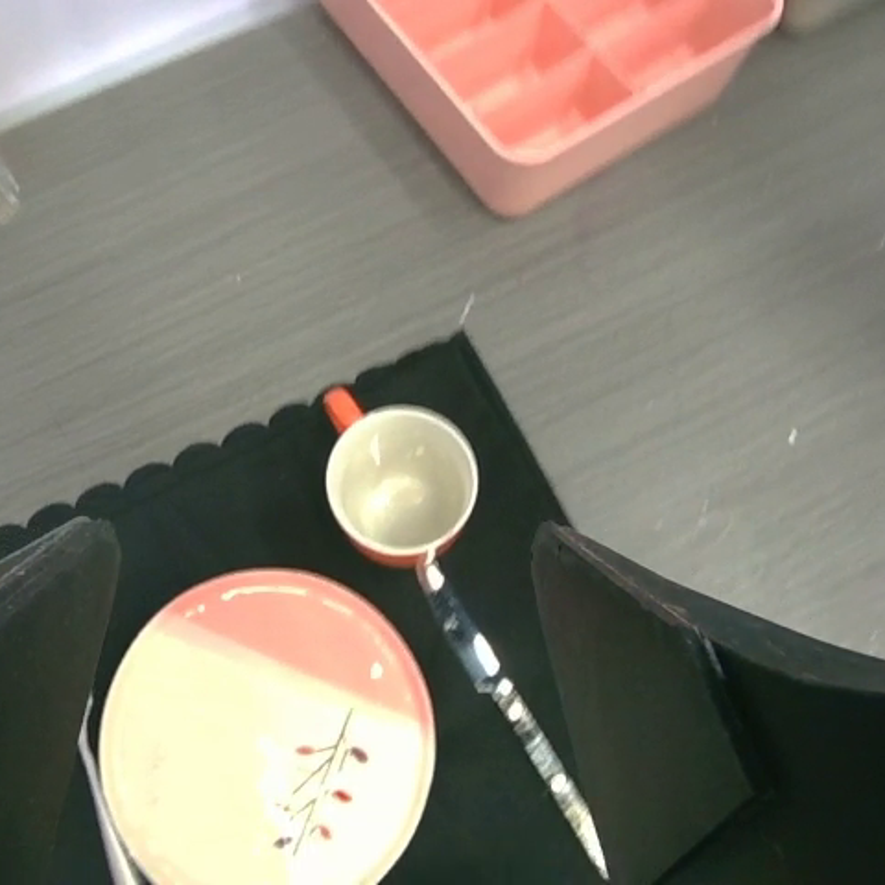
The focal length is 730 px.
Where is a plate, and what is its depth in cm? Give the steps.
Position in the image: (270, 729)
Edges: (102, 727), (434, 727)
Size in the image = 434 − 102 = 332 px
Physical size ≈ 20.9 cm
Distance = focal length × physical size / size in the image = 730 × 20.9 / 332 = 46.0 cm
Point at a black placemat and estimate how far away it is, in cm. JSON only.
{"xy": [233, 506], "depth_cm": 50.3}
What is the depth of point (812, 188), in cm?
54.6
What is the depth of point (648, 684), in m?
0.10
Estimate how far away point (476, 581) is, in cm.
47.6
